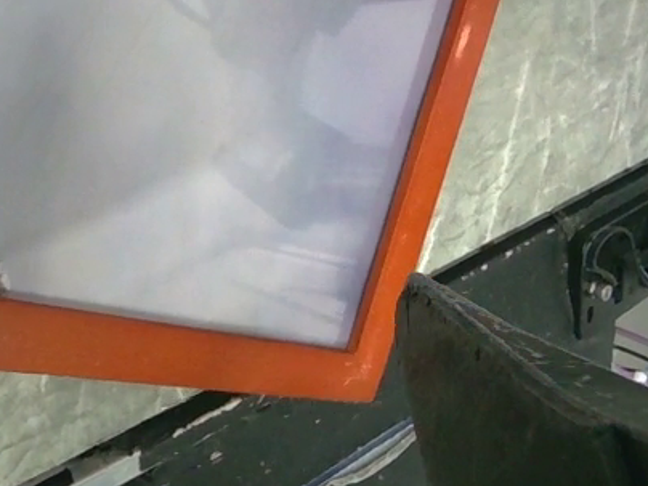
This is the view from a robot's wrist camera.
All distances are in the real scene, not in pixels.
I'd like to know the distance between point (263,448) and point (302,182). Approximately 11.4 centimeters.
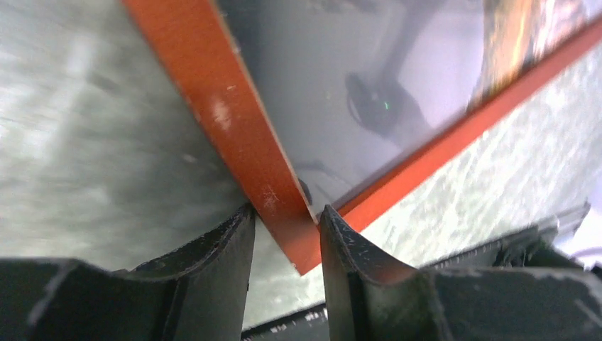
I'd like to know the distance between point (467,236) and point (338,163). Approximately 23.2 centimeters.
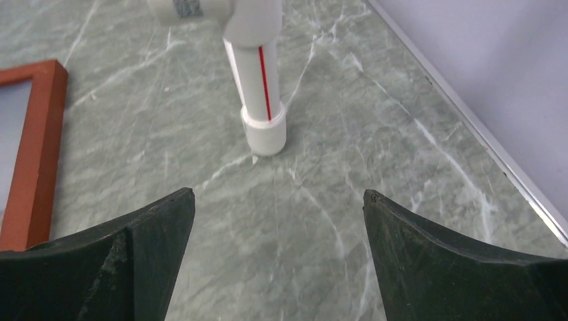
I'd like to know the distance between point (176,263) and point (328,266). Approximately 11.9 centimeters.
